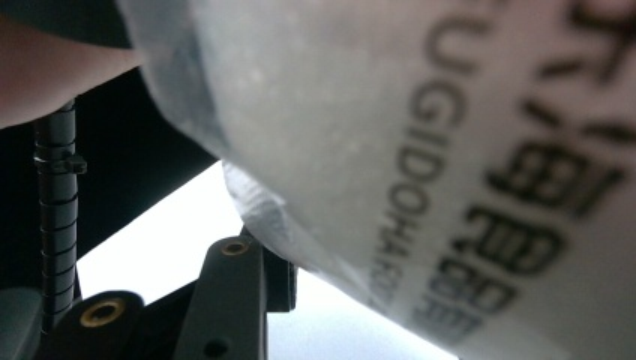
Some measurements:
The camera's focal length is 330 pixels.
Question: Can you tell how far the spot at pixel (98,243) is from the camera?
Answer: 35.3 centimetres

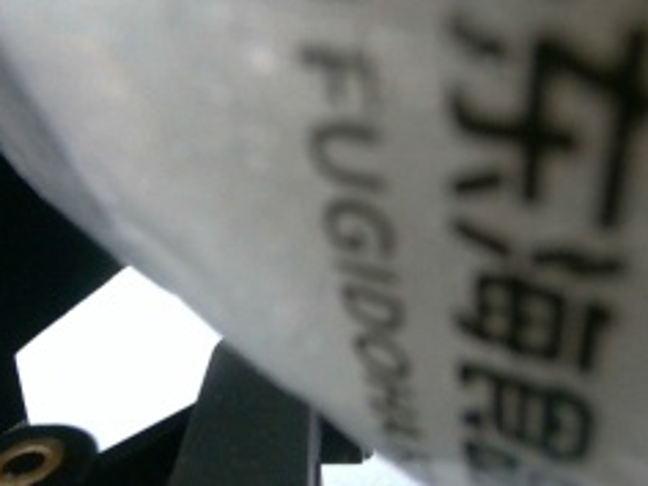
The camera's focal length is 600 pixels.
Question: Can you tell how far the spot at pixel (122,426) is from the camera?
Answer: 29.5 centimetres

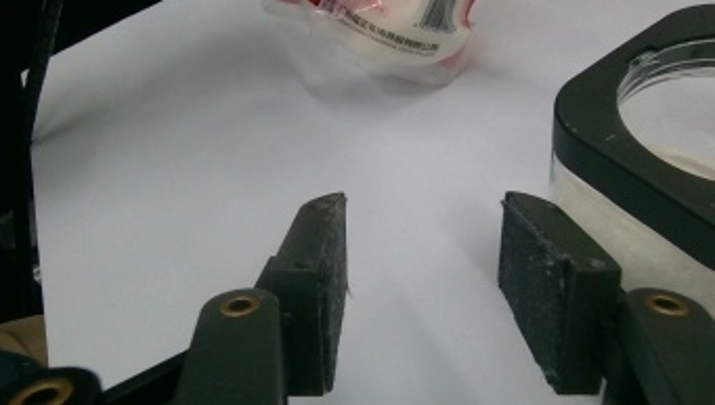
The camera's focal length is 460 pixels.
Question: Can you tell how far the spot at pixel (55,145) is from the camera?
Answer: 34.9 centimetres

